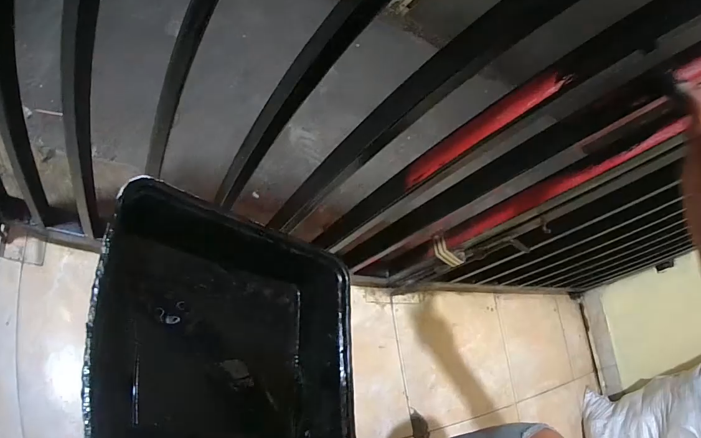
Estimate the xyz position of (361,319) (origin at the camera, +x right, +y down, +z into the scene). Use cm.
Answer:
(1.9, 21.7, 81.8)

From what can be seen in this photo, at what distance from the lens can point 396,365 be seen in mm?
805

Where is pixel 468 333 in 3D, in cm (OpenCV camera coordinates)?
(31.0, 31.4, 96.9)

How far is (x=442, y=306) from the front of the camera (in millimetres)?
965

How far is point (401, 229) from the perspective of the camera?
58.8 cm

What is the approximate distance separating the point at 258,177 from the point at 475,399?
79.3 centimetres

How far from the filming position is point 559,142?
0.366 m

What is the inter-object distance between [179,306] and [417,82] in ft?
0.899

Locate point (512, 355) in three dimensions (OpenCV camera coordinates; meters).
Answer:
(0.467, 0.417, 1.020)

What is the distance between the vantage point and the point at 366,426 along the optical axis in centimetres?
70.3

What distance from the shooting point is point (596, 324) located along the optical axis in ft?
4.213

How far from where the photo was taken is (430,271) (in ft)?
2.461

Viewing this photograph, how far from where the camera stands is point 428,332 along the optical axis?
2.948 ft

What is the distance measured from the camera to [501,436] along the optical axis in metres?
0.351
